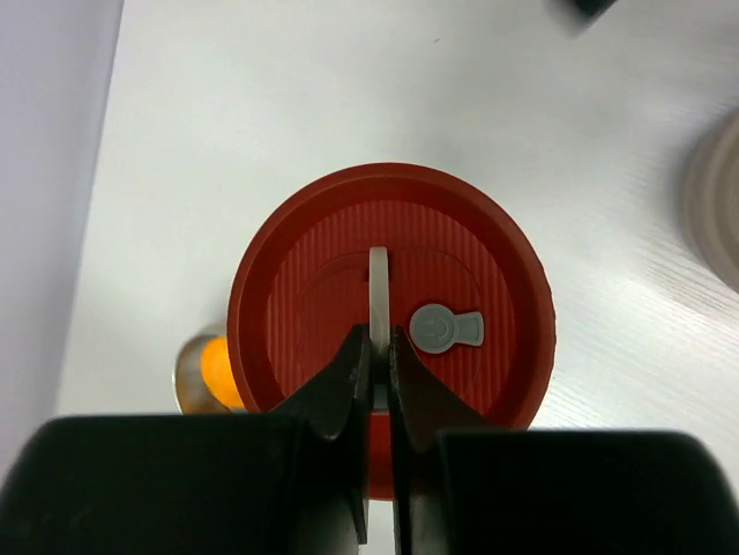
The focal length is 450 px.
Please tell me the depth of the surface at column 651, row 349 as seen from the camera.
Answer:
0.277 metres.
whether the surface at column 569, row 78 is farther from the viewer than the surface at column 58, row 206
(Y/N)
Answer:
N.
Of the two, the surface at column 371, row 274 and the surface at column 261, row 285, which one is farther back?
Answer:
The surface at column 261, row 285.
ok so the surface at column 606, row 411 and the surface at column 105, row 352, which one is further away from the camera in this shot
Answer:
The surface at column 105, row 352.
